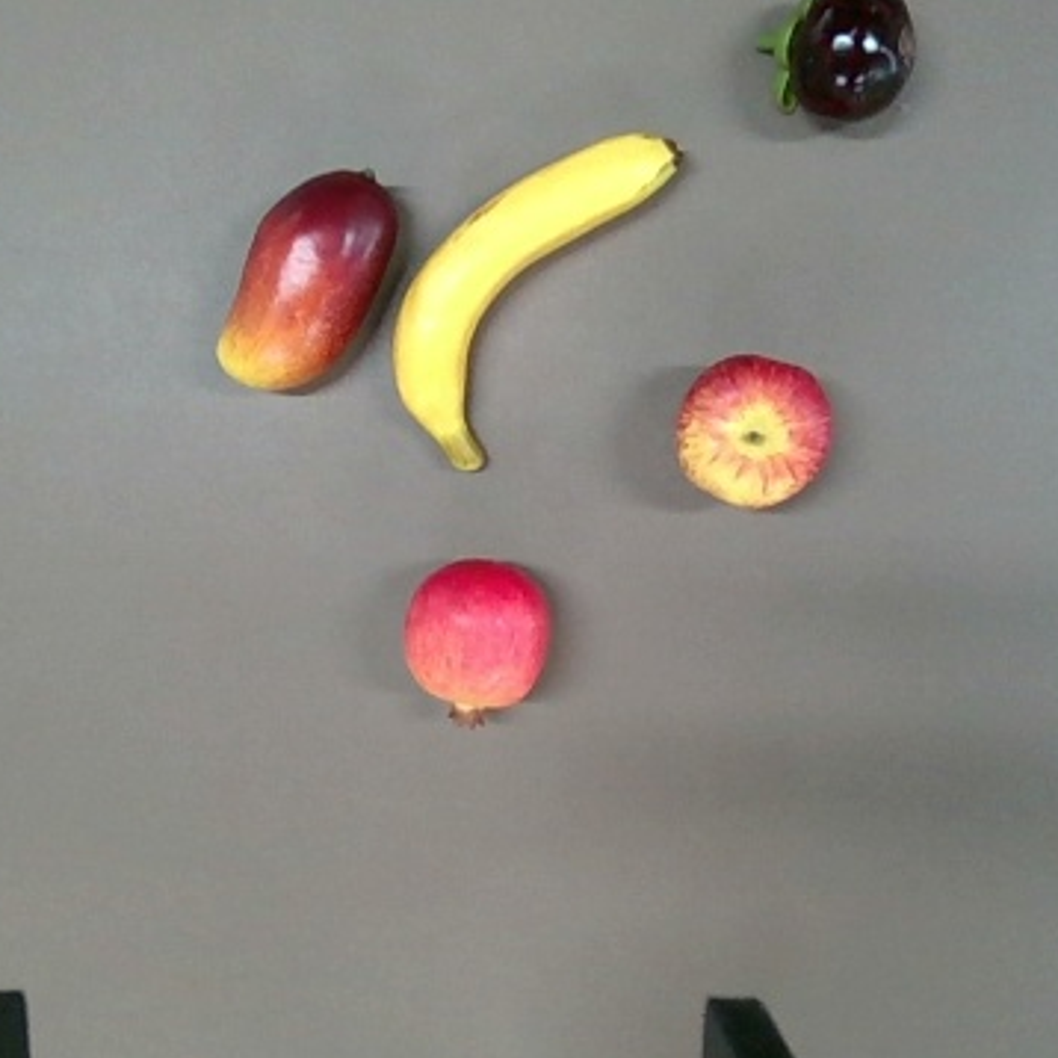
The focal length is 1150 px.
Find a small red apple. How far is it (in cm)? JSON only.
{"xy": [755, 418], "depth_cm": 54.0}
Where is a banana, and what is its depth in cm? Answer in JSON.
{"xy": [583, 190], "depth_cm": 55.8}
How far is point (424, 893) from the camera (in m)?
0.671
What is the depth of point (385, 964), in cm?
68.2
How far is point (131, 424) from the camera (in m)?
0.646
